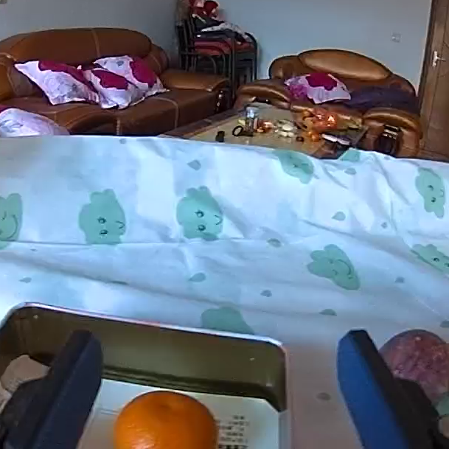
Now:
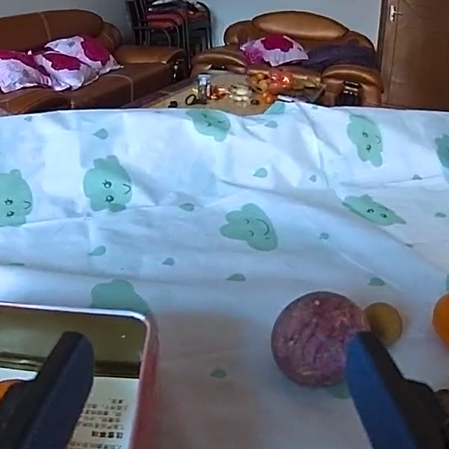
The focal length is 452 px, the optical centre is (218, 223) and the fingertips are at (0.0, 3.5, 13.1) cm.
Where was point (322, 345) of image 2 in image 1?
[421, 374]
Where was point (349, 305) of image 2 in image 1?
[441, 342]
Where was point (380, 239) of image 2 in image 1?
[446, 286]
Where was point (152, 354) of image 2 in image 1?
[289, 377]
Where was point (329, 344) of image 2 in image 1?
[427, 374]
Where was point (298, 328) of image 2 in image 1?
[402, 359]
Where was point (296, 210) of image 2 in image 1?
[372, 254]
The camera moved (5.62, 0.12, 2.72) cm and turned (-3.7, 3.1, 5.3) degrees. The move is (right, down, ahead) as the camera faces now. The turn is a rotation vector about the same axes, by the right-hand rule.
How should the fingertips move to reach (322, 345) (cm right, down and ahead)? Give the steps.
Same point in image 1: (421, 374)
Lens distortion: too large to triangulate
Depth by eye ~ 19.9 cm
Right of the camera ~ 4.8 cm
Down from the camera ~ 5.6 cm
Offset = (right, down, depth) - fingertips = (4.8, 5.6, 19.9) - (0.0, 3.5, 13.1) = (4.8, 2.1, 6.8) cm
Between the fingers? no
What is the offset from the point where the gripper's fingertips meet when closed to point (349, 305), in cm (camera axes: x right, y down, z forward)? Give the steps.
Same point in image 1: (441, 342)
Lens distortion: too large to triangulate
Depth by eye ~ 21.1 cm
Right of the camera ~ 6.4 cm
Down from the camera ~ 4.0 cm
Offset = (right, down, depth) - fingertips = (6.4, 4.0, 21.1) - (0.0, 3.5, 13.1) = (6.4, 0.5, 8.0) cm
Between the fingers? no
